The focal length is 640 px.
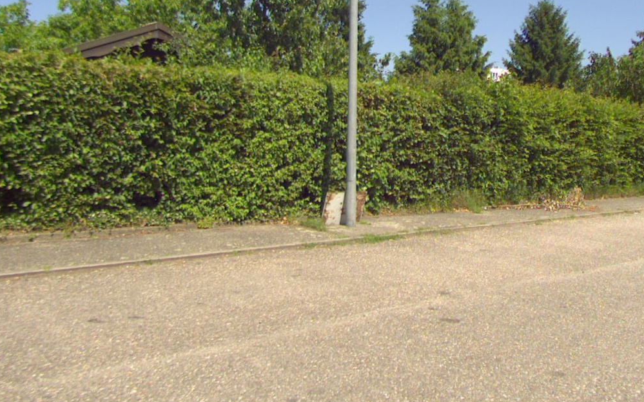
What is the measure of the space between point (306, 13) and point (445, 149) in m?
4.00

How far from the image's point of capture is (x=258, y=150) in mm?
9353

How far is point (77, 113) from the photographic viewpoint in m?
7.81

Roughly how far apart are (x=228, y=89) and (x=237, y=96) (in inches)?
5.9

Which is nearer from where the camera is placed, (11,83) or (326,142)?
(11,83)

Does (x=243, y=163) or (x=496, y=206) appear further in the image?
(x=496, y=206)

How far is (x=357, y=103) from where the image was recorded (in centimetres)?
925

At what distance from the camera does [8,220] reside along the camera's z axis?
7664 mm

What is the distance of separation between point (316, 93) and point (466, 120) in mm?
3795

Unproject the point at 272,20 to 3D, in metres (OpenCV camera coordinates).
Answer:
(-0.91, -3.24, 11.76)

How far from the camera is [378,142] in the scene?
35.1 ft

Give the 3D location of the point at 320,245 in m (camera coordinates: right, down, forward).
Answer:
(-0.01, 0.54, 8.15)

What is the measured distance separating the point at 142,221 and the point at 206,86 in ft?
6.44

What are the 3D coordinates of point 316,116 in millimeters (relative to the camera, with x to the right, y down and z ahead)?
(-82, -1251, 9816)

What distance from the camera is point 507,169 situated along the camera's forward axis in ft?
42.0

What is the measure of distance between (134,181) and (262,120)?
199 centimetres

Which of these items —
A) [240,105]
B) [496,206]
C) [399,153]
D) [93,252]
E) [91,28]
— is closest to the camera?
[93,252]

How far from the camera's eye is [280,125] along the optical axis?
31.1 ft

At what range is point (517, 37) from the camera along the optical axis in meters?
52.1

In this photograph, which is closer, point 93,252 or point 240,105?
point 93,252

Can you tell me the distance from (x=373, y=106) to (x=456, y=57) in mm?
26547

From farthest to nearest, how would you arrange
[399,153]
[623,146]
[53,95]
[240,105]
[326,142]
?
1. [623,146]
2. [399,153]
3. [326,142]
4. [240,105]
5. [53,95]

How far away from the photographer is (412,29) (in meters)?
39.0
